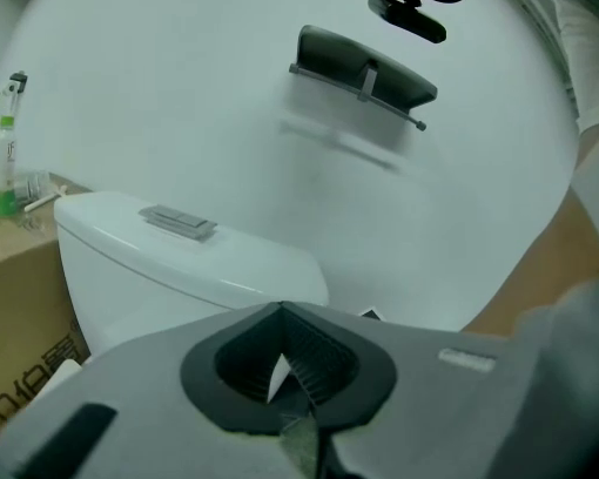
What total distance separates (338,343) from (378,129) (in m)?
0.434

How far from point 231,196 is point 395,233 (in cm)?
40.6

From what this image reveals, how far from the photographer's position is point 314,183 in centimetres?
37.2

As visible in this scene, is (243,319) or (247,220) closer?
(243,319)

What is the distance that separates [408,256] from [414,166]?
237 millimetres

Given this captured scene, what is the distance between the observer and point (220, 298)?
14.0 cm

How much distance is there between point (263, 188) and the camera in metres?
0.362

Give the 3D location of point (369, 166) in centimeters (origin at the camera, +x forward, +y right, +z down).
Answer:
(37.3, 16.2, -16.2)

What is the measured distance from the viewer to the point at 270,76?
283 mm

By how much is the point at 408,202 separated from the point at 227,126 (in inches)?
18.21

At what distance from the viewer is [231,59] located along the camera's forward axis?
25.5cm

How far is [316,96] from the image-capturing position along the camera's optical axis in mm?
310

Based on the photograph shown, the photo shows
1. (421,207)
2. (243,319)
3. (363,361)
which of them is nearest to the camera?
(363,361)

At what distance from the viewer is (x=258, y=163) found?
0.344m

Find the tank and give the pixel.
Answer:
[176,262]

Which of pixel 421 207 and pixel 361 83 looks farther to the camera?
pixel 421 207

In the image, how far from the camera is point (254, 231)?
0.390 metres

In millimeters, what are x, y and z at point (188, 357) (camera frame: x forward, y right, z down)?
(53, -39, 46)
